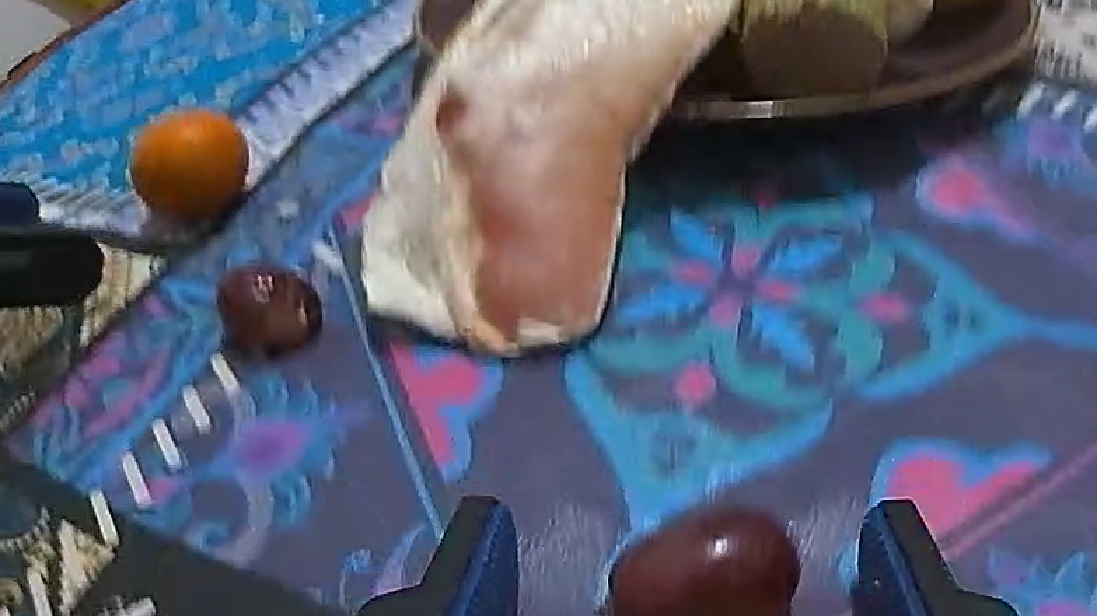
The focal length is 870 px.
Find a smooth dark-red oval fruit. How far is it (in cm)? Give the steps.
Position in the image: (702, 588)
Endpoints: (608, 592), (795, 592)
Size in the image = 795 − 608 = 187 px
Actual size ≈ 2.5 cm
Distance from the camera = focal length × actual size / size in the image = 870 × 2.5 / 187 = 11.6 cm
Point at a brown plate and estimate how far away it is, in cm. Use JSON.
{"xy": [709, 95], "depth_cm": 20.0}
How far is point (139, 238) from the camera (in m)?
0.205
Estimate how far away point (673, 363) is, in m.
0.161
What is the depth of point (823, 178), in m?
0.206
